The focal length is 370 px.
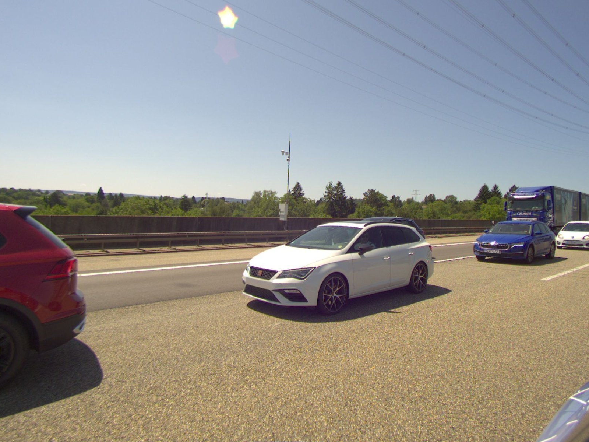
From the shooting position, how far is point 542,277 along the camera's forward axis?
950 cm

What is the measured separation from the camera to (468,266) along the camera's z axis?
11456 millimetres

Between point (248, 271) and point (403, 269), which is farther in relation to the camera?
point (403, 269)

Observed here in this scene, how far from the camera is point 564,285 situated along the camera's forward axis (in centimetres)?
845

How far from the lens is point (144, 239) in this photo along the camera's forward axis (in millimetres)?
14689

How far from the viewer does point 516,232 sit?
13183 millimetres

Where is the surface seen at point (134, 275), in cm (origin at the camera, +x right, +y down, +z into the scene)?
(-399, 131, 904)

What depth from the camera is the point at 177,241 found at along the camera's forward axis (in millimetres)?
16842

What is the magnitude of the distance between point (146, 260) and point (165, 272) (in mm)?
3125

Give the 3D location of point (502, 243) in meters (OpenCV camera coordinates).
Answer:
(7.10, 0.74, 12.65)

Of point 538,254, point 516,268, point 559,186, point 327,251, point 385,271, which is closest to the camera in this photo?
point 327,251

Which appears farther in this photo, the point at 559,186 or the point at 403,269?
the point at 559,186

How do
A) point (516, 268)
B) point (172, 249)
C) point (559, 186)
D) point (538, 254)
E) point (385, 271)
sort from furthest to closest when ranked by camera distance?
point (559, 186)
point (172, 249)
point (538, 254)
point (516, 268)
point (385, 271)

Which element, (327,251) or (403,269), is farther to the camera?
(403,269)

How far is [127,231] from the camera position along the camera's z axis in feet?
50.6

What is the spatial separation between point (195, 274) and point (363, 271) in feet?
16.1

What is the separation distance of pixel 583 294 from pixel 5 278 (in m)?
9.29

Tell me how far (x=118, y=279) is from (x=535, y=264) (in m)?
12.6

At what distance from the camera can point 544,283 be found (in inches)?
341

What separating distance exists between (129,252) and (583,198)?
3721cm

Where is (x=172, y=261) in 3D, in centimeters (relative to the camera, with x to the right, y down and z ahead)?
(-398, 128, 1188)

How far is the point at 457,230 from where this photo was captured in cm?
3327

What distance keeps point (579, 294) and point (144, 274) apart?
385 inches
